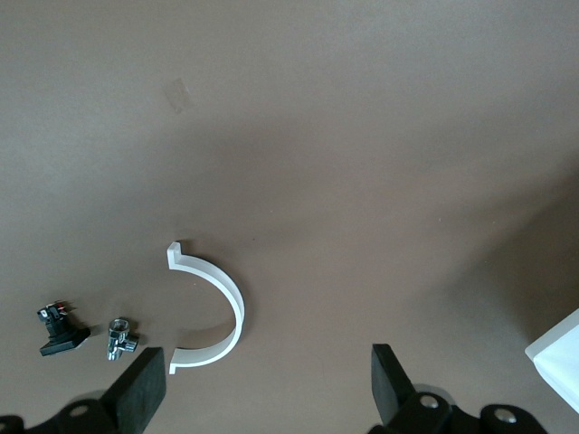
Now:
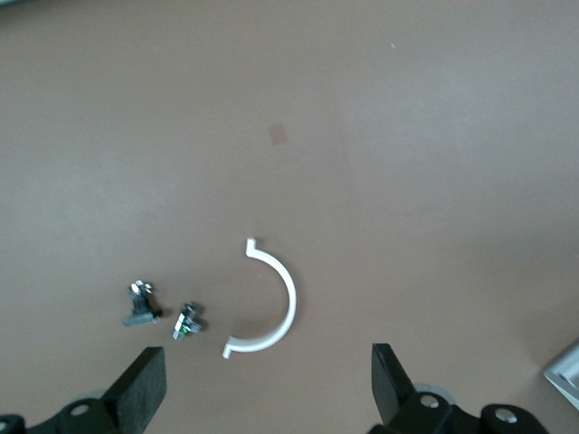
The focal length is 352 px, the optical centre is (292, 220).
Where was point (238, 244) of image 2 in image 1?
[160, 249]
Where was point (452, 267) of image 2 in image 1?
[439, 251]
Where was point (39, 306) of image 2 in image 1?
out of view
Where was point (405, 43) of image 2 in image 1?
out of view
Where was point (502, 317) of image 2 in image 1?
[499, 301]
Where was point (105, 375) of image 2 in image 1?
[48, 395]
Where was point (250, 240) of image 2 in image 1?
[172, 250]
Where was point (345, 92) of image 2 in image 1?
[269, 15]
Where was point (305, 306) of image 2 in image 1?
[255, 310]
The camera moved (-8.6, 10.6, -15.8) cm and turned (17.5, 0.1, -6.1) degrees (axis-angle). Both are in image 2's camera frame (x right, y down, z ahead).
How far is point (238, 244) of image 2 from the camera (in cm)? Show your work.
Match in image 1: (160, 249)
Lens distortion: small
With the camera's turn undone = (160, 249) rotated by (-17.5, -0.1, 6.1) degrees = (142, 348)
Disparity in y = 348 - 244 = 104 px
Pixels from centre = 348 - 220 = 128 px
Depth = (focal length × move down - pixels from centre × move ahead) / disparity = (352 × 10.6 - 128 × (-15.8)) / 104 = (3731.2 - (-2022.4)) / 104 = 5753.6 / 104 = 55.3 cm
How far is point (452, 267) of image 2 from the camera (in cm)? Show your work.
Match in image 1: (439, 251)
Lens distortion: small
With the camera's turn undone = (439, 251) rotated by (-17.5, -0.1, 6.1) degrees = (440, 383)
Disparity in y = 383 - 267 = 116 px
Pixels from centre = 383 - 220 = 163 px
Depth = (focal length × move down - pixels from centre × move ahead) / disparity = (352 × 10.6 - 163 × (-15.8)) / 116 = (3731.2 - (-2575.4)) / 116 = 6306.6 / 116 = 54.4 cm
